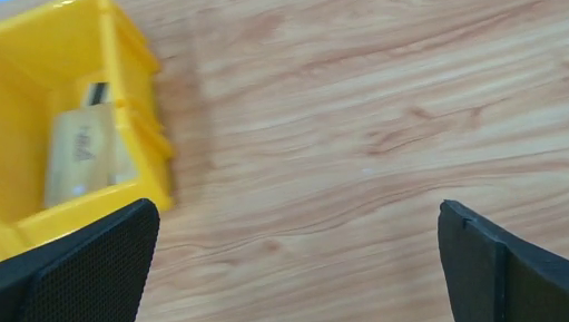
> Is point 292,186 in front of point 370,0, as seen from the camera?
yes
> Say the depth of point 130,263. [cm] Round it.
13 cm
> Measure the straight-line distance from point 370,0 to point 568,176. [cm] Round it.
21 cm
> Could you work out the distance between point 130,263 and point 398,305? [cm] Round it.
20 cm
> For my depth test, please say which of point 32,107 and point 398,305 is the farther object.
point 32,107
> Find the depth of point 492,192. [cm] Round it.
30 cm
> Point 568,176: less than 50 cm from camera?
yes
